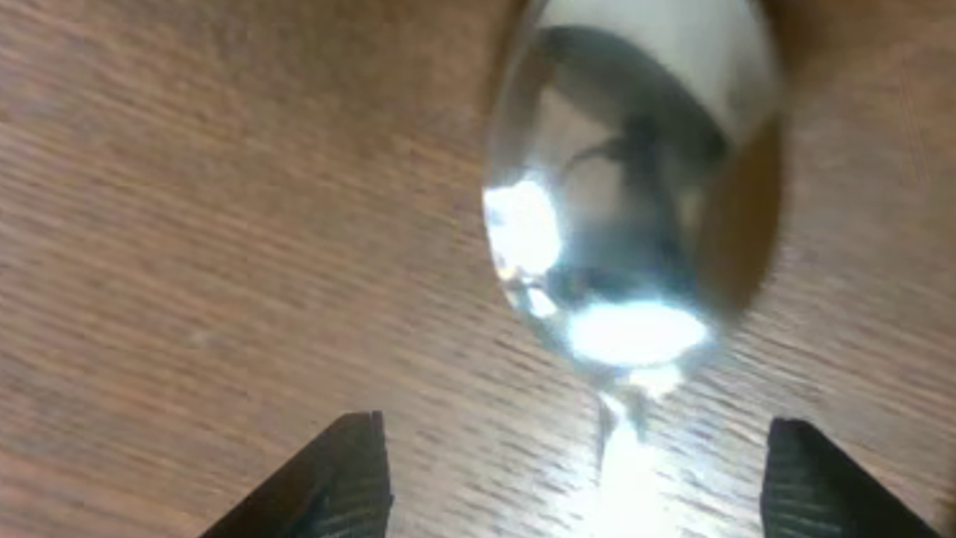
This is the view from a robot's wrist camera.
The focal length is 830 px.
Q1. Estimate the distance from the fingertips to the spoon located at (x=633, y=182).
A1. 0.04 metres

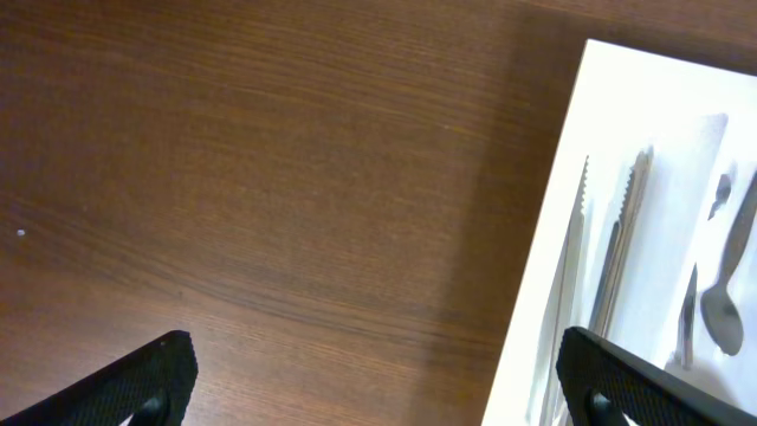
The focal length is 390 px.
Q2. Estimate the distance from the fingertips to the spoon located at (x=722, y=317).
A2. 0.30 metres

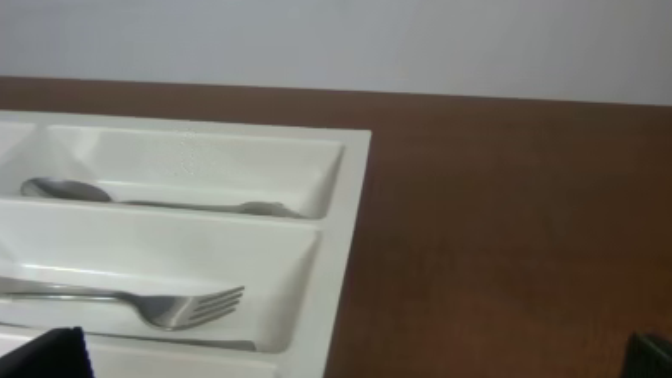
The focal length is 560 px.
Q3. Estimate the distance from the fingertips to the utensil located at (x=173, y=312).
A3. 0.26 metres

